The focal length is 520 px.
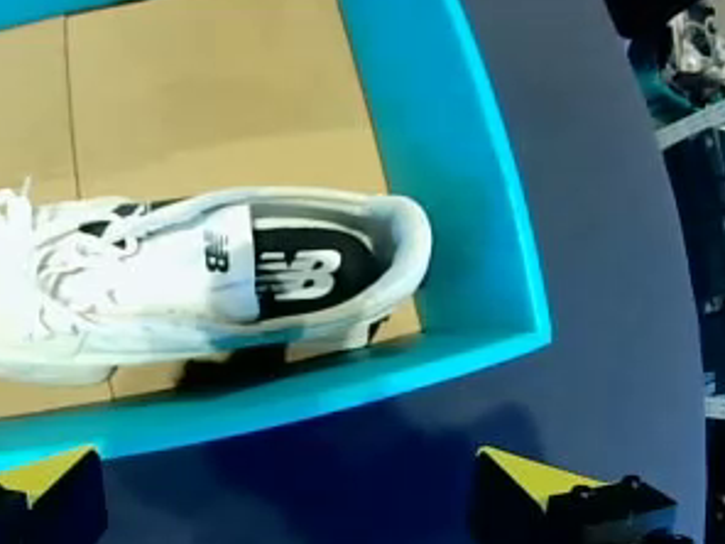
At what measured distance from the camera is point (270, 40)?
13.72 inches

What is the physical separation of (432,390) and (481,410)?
0.146 ft

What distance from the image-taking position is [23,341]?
21.4 cm

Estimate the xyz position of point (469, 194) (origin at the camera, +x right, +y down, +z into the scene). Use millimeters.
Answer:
(56, -40, 265)

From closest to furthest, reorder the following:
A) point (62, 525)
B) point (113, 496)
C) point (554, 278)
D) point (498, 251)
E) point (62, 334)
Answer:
1. point (62, 525)
2. point (62, 334)
3. point (498, 251)
4. point (113, 496)
5. point (554, 278)

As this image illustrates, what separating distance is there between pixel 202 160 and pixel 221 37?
9.7cm

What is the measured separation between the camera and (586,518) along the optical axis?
7.2 centimetres

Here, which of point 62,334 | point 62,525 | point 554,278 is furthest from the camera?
point 554,278

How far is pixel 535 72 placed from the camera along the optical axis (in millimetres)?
427

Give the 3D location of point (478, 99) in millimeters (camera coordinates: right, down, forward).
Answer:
(58, -83, 237)

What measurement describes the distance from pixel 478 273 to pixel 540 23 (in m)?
0.314

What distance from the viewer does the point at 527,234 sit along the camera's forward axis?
0.761 feet

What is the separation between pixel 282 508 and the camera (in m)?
0.318

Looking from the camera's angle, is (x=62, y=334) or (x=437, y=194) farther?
(x=437, y=194)

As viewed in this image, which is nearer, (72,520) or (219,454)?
(72,520)

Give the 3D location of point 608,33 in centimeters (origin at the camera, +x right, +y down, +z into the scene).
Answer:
(27.4, -25.2, 47.0)

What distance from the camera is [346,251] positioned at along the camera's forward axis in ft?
0.957

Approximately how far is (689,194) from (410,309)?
4.134 feet

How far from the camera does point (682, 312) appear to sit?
1.473 feet

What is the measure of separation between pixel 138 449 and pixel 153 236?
10.0 centimetres

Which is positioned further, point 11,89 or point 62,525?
point 11,89

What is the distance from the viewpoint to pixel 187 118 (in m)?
0.326

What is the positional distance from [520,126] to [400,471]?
0.291 meters
